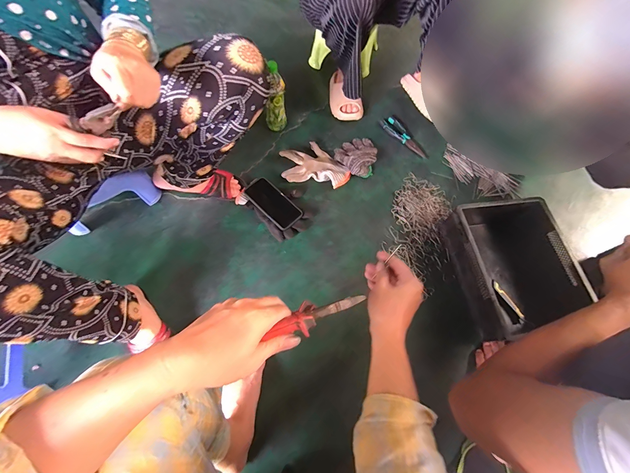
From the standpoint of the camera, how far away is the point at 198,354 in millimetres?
248

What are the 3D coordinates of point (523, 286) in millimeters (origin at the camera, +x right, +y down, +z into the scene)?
(566, 134, 785)

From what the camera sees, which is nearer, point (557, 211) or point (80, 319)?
point (80, 319)

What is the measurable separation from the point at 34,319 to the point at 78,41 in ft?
1.527

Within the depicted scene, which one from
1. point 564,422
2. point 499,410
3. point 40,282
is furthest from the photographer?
point 40,282

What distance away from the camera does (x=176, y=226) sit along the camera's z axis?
799 mm

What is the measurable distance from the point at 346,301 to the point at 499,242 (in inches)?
29.54

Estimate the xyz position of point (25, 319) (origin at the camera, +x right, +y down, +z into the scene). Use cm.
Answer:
(-40.0, 11.4, 39.9)

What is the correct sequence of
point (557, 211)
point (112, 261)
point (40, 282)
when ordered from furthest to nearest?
point (557, 211) > point (112, 261) > point (40, 282)

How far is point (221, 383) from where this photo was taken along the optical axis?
0.258 metres

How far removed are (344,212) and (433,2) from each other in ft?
1.913

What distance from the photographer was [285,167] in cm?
89.5

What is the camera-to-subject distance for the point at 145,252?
2.524 ft

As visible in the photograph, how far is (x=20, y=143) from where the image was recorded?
0.402m

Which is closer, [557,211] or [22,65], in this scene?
[22,65]

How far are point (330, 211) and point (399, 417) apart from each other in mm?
621

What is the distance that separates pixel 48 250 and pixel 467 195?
1190mm

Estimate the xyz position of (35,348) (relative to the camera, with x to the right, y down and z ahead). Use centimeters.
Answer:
(-64.5, 25.7, 66.7)

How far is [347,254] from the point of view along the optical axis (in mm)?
821

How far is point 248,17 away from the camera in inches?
51.85

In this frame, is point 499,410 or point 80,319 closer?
point 499,410

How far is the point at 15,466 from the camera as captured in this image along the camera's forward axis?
0.217 metres

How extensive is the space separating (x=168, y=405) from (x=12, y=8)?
1.916 feet
